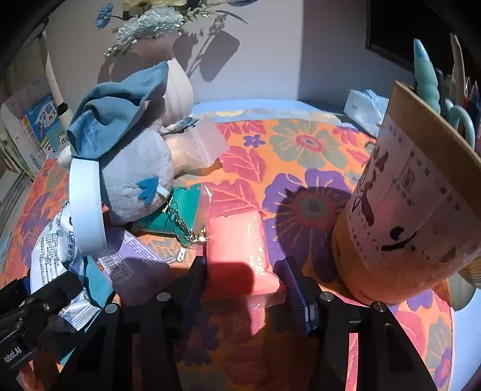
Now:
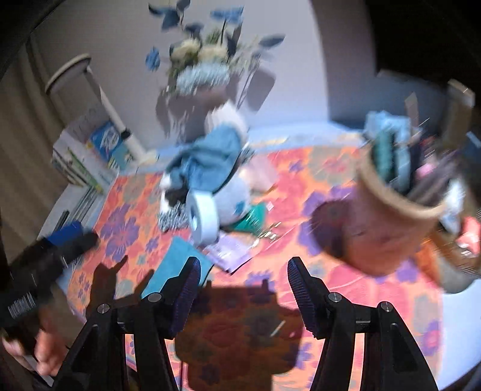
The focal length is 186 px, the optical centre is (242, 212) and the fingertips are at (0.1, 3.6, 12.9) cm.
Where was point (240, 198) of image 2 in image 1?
[147, 173]
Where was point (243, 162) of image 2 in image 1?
[180, 131]
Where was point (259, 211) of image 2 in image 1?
[188, 200]
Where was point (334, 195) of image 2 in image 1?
[310, 182]
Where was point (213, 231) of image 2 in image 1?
[92, 232]
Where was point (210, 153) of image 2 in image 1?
[115, 98]
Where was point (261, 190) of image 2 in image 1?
[199, 166]
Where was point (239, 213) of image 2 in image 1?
[148, 200]
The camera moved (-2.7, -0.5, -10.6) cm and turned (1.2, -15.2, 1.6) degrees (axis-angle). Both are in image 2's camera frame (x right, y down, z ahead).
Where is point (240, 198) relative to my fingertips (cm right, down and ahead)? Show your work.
Same point in image 1: (147, 173)
Lens distortion: too large to triangulate
Depth by eye ≈ 22.0 cm
Right of the camera = (x - centre x) * depth / focal length = (240 - 242) * 22.0 / 186 = -0.2 cm
Down from the camera = (y - centre y) * depth / focal length = (198 - 212) * 22.0 / 186 = -1.7 cm
Offset = (right, down, depth) - fingertips = (-0.2, -1.7, 22.0) - (0.1, 3.6, 12.9) = (-0.3, -5.3, 9.1) cm
Would closing now pinch that exact spot? no
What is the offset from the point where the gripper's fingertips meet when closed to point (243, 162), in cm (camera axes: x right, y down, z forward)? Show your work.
Same point in image 1: (180, 131)
Lens distortion: too large to triangulate
Depth by eye ≈ 34.7 cm
Right of the camera ≈ 0.2 cm
Down from the camera ≈ -9.6 cm
Offset = (right, down, depth) - fingertips = (0.2, -9.6, 34.7) - (0.1, 3.6, 12.9) = (0.1, -13.2, 21.8) cm
Would closing now pinch that exact spot? no
